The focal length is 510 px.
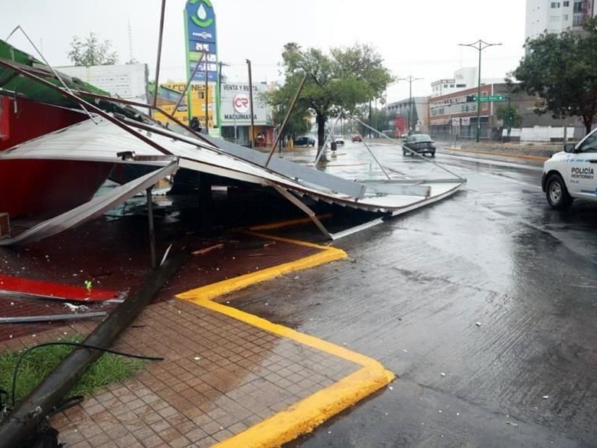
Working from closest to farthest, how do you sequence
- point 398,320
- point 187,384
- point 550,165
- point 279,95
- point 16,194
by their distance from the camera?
point 187,384
point 398,320
point 16,194
point 550,165
point 279,95

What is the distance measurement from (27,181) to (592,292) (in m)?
9.74

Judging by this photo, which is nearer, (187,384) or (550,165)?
(187,384)

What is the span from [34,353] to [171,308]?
62.7 inches

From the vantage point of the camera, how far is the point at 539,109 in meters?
29.4

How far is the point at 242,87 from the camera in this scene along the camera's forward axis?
45.1 meters

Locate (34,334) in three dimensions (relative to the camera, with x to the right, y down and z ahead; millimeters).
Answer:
(-2444, 1018, 4626)

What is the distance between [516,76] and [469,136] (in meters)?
37.7

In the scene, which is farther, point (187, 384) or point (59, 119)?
point (59, 119)

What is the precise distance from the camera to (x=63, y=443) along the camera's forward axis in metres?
3.06

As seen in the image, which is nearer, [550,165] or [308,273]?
[308,273]

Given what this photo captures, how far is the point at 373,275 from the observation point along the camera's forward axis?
695cm

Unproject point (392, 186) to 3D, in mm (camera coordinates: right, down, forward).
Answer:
(2630, -1058, 14440)

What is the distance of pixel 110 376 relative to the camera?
152 inches

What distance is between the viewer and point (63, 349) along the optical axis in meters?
4.18

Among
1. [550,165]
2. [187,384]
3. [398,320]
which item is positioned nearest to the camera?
[187,384]

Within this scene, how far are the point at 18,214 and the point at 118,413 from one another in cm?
788

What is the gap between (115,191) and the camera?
6420mm

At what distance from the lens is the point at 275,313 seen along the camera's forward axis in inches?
214

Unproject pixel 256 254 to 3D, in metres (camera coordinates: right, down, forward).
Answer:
(-0.65, 0.47, 7.89)

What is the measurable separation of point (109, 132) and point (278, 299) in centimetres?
437

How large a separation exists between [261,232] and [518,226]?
5111 mm

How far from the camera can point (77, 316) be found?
198 inches
